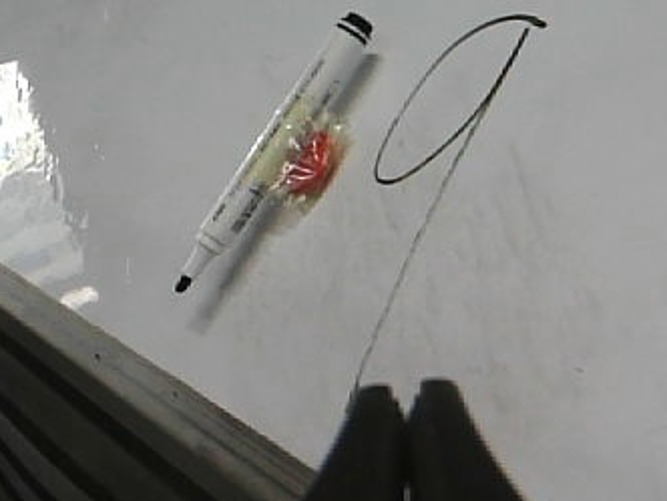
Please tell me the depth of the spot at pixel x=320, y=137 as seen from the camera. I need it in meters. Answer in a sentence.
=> The spot at pixel x=320, y=137 lies at roughly 0.420m from the camera.
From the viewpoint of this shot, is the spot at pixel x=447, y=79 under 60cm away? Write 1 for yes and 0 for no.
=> 1
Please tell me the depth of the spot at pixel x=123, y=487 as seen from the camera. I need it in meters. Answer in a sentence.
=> The camera is separated from the spot at pixel x=123, y=487 by 0.476m.
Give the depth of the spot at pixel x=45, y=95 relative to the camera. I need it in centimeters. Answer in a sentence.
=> Looking through the camera, the spot at pixel x=45, y=95 is about 64.2cm away.
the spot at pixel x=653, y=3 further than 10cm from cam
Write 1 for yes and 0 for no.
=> 1
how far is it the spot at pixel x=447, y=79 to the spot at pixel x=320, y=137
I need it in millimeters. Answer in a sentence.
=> In the real scene, the spot at pixel x=447, y=79 and the spot at pixel x=320, y=137 are separated by 61mm, point to point.
